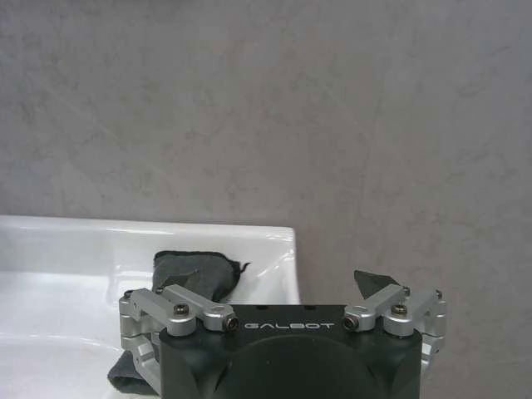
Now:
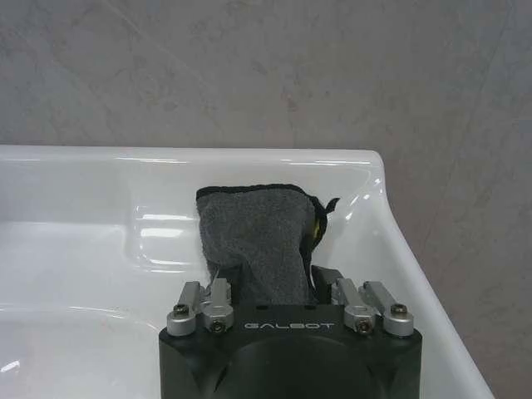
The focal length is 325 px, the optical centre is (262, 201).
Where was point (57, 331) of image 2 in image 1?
[53, 355]
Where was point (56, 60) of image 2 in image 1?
[70, 163]
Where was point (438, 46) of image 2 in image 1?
[326, 162]
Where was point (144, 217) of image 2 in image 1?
[122, 273]
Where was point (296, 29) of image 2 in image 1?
[231, 149]
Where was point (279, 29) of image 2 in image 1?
[220, 149]
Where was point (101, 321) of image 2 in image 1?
[85, 348]
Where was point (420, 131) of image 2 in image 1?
[323, 214]
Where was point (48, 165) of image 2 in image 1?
[56, 232]
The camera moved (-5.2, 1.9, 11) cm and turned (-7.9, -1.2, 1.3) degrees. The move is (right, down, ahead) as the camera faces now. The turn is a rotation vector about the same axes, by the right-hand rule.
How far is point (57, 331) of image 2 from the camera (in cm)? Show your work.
Match in image 1: (53, 355)
Lens distortion: small
Corrected for the turn = (53, 355) rotated by (7.9, 1.2, -1.3) degrees = (76, 306)
Parallax in y = 306 - 331 = -25 px
Pixels from centre = 306 - 201 = 105 px
Depth = (focal length × move down - pixels from centre × move ahead) / parallax = (325 × 1.9 - 105 × 11) / (-25) = (617.5 - 1155) / (-25) = -537.5 / (-25) = 21.5 cm
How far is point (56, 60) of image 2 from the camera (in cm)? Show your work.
Match in image 1: (70, 163)
Lens distortion: small
Corrected for the turn = (70, 163) rotated by (7.9, 1.2, -1.3) degrees = (73, 122)
Parallax in y = 122 - 60 = 62 px
Pixels from centre = 122 - 201 = -79 px
Depth = (focal length × move down - pixels from centre × move ahead) / parallax = (325 × 1.9 - (-79) × 11) / 62 = (617.5 - (-869)) / 62 = 1486.5 / 62 = 24.0 cm
